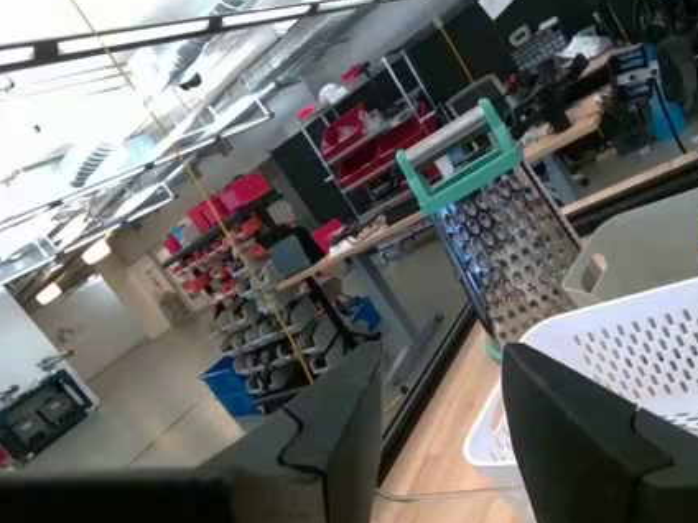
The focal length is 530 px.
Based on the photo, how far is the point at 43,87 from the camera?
4.143m

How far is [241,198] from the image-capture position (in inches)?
122.15

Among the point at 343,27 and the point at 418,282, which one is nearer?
the point at 418,282

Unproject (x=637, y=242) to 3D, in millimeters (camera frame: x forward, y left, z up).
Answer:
(484, -275, 18)

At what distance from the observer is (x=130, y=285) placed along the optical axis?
503.3 centimetres

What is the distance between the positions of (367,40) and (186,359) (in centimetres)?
330.4

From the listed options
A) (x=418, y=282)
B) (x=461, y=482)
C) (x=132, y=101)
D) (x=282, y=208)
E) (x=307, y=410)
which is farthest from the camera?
(x=132, y=101)

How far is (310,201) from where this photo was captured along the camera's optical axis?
16.651 feet

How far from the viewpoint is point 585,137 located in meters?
1.902

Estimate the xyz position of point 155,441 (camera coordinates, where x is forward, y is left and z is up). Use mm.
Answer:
(4396, 1551, -1457)

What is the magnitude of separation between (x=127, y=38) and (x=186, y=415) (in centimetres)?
291.5

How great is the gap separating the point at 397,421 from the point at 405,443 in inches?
0.95

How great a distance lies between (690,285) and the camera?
308mm

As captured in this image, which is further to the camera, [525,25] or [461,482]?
[525,25]

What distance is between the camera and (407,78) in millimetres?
4678

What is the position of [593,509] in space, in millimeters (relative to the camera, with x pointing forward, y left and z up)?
(65, -31, -32)

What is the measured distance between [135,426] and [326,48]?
3675 millimetres

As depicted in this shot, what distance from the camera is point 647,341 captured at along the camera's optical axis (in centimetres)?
33.8

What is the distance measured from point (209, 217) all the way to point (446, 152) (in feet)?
9.227

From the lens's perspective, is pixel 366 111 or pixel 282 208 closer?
pixel 282 208

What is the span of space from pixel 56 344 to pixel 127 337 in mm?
565

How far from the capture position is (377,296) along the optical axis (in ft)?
10.552

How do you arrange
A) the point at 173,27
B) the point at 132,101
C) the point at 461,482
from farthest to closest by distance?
the point at 132,101 > the point at 173,27 > the point at 461,482
